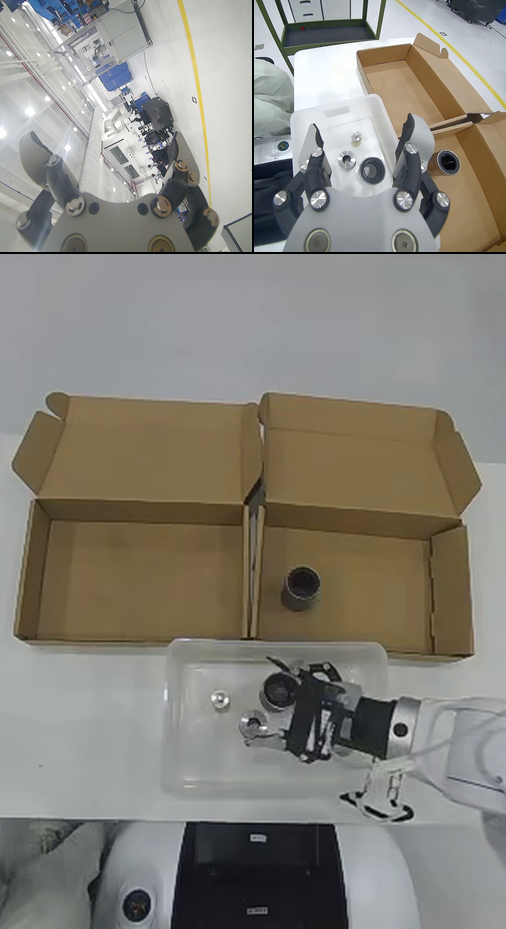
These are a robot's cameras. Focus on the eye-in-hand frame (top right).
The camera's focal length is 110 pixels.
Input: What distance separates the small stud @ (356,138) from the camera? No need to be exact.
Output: around 27 centimetres
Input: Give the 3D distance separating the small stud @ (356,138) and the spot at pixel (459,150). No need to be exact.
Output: around 30 centimetres
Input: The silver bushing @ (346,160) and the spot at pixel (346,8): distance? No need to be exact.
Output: around 199 centimetres
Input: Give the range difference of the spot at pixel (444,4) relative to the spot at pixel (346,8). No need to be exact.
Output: around 150 centimetres
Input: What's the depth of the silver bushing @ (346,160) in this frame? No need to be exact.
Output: around 25 centimetres
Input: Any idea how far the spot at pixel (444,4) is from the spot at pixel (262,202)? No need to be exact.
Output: around 494 centimetres
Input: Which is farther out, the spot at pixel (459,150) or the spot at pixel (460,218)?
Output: the spot at pixel (459,150)
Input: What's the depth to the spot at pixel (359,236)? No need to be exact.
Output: around 5 centimetres
